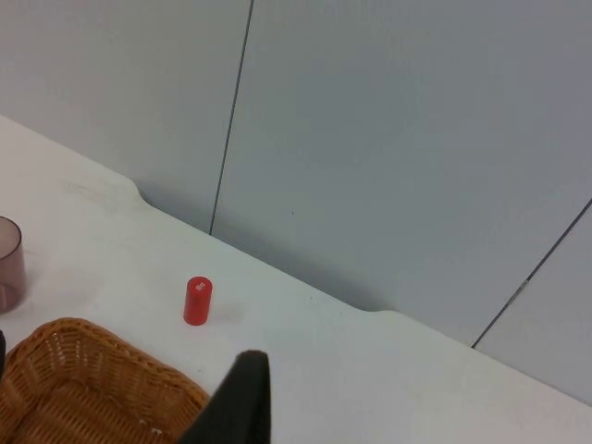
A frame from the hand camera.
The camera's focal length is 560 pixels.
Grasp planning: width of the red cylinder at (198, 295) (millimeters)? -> 27 millimeters
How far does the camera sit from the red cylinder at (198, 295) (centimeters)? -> 63.7 centimeters
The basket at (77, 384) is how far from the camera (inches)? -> 23.3 inches
